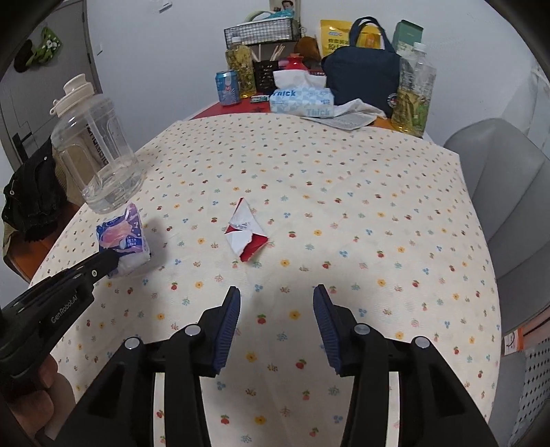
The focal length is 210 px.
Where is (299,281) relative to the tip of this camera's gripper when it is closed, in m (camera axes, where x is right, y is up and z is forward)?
(0.020, -0.002, 0.045)

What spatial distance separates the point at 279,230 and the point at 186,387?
0.17m

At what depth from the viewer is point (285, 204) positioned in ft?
0.76

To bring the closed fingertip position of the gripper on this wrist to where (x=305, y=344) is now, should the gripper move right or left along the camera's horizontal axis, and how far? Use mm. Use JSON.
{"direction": "right", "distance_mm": 21}

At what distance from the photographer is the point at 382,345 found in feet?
0.21

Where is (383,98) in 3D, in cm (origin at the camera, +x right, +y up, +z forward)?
(26.7, 33.7, 39.0)

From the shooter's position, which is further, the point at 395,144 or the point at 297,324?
the point at 395,144

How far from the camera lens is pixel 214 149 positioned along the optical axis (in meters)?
0.34

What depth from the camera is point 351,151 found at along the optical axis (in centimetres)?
30.6

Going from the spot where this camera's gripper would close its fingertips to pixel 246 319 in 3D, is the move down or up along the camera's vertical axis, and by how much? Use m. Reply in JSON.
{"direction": "down", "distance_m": 0.030}

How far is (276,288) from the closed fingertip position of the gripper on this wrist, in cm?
4.3

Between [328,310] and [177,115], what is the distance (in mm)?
1236

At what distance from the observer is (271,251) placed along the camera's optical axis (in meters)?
0.19

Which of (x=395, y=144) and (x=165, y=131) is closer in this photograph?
(x=395, y=144)

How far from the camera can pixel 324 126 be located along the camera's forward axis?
0.37m

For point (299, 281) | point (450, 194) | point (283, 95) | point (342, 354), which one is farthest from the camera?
point (283, 95)

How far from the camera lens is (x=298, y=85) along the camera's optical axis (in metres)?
0.38

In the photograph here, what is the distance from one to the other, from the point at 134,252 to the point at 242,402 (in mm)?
150

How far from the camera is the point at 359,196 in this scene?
0.23 m

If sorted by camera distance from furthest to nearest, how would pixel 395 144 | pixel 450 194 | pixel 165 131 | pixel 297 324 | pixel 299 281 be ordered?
pixel 165 131 → pixel 395 144 → pixel 450 194 → pixel 299 281 → pixel 297 324

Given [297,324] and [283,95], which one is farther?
[283,95]

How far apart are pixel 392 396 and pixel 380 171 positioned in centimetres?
27.5

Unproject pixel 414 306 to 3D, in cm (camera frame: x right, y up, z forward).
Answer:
(12.1, -6.1, 14.7)

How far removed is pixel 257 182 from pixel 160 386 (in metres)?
0.24

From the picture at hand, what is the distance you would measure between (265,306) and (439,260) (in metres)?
0.18

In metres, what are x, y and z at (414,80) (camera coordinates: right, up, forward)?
(0.289, 0.321, 0.274)

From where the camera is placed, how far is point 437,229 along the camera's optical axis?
197 mm
